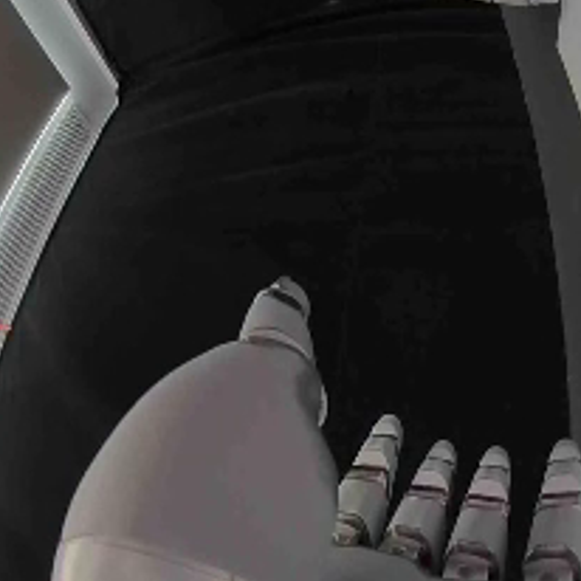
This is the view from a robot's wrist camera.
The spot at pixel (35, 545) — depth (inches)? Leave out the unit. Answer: 26.3
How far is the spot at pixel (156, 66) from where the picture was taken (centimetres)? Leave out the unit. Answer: 125.8
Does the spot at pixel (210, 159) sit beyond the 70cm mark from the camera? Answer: yes
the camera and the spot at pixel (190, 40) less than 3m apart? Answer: yes
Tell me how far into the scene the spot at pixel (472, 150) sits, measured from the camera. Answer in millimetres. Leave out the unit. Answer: 662
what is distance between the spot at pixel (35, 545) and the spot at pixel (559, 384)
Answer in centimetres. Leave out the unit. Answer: 102.1
